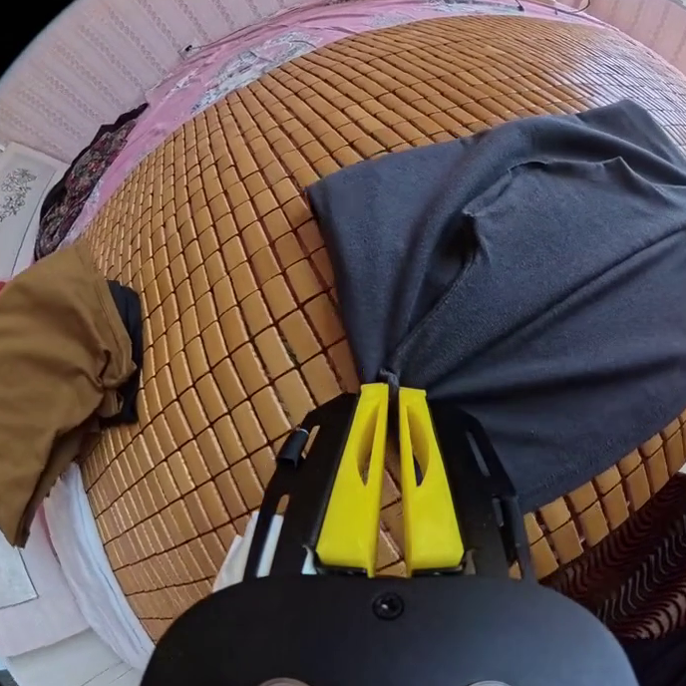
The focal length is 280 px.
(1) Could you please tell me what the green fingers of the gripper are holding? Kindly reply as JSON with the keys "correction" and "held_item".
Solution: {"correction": "The gripper's fingers are yellow, not green.", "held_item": "dark grey fabric"}
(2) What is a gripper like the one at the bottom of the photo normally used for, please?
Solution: It is normally used for grasping and moving objects.
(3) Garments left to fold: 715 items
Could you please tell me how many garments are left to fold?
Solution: There are 715 garments left to fold.
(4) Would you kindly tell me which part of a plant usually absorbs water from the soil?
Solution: The roots.
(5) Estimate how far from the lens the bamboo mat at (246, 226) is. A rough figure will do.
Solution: 11 in.
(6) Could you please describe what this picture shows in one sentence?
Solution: A gripper with yellow fingers is pinching a piece of dark grey fabric on a mat made of small brown tiles, with other cloth items lying nearby.
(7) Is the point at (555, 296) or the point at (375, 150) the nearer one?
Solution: The point at (555, 296).
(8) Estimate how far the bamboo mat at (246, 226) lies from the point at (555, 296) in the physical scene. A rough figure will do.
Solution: 11 in.
